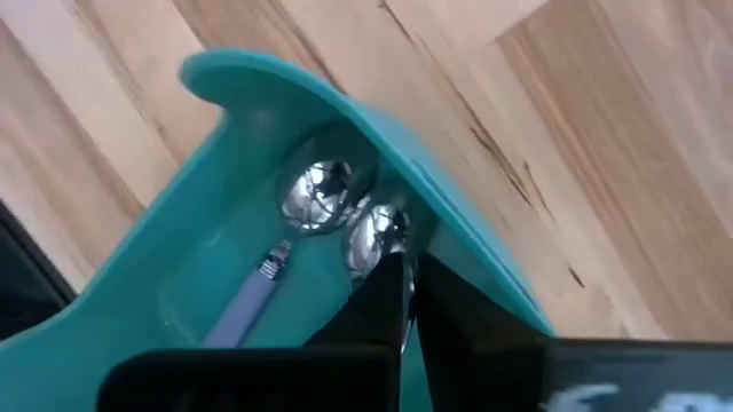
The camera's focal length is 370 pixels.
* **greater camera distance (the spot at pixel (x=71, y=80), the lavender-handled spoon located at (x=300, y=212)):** The spot at pixel (x=71, y=80)
